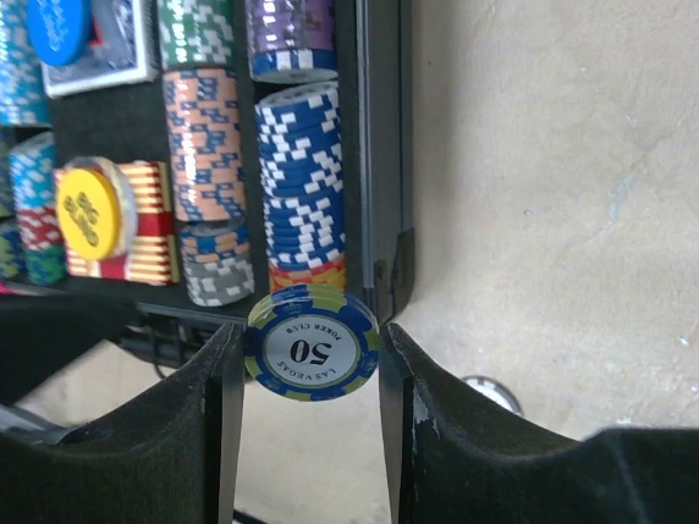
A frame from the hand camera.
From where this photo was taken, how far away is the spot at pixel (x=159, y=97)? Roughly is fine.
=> approx. 27 centimeters
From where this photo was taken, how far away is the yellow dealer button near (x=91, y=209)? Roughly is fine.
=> approx. 27 centimeters
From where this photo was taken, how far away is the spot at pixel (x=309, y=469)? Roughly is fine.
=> approx. 33 centimeters
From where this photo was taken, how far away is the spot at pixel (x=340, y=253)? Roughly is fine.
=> approx. 23 centimeters
